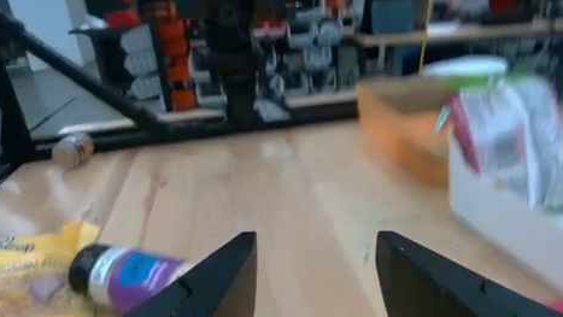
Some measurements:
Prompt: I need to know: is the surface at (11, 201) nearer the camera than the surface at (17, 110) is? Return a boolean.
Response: true

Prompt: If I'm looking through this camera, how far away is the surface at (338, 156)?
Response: 54.4 cm

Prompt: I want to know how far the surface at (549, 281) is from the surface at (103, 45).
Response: 372.9 cm

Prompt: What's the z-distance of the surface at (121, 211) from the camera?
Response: 44.6 cm

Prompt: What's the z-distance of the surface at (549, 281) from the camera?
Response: 28.6 cm

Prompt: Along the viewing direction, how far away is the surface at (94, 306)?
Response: 29.7 cm

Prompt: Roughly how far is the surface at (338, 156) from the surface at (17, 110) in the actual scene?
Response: 49.0 cm

